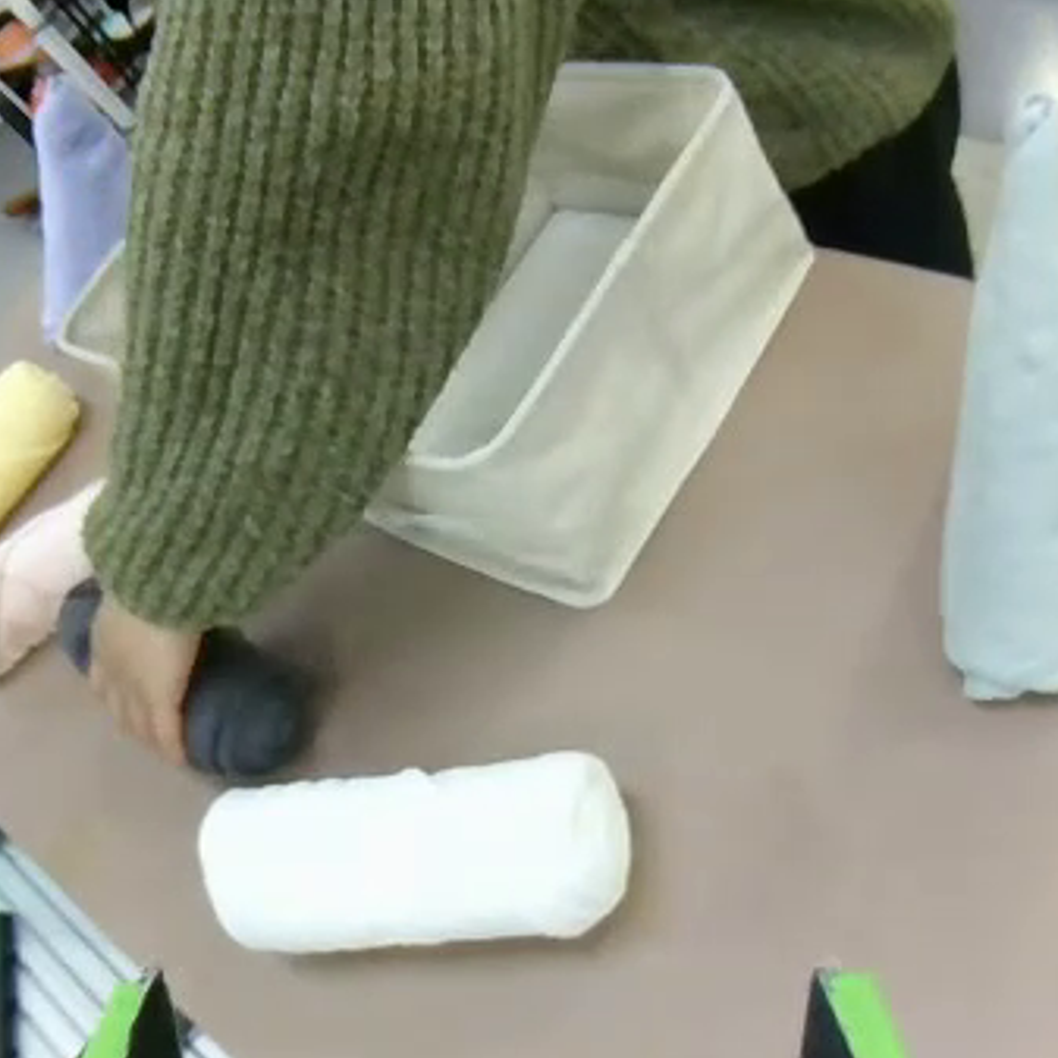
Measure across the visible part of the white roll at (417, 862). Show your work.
Physical span ≈ 8.6 cm
Endpoints: (406, 769), (427, 947)
Apparent span = √((427 − 406)² + (947 − 769)²) = 179 px
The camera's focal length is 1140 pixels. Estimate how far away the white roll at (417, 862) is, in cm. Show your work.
Depth = focal length × physical span ÷ apparent span = 1140 × 8.6 ÷ 179 = 54.8 cm
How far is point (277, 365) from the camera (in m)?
0.44
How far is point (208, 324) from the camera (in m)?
0.43
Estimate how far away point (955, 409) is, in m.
0.57
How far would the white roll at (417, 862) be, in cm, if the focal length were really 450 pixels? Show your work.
Depth = focal length × physical span ÷ apparent span = 450 × 8.6 ÷ 179 = 21.6 cm
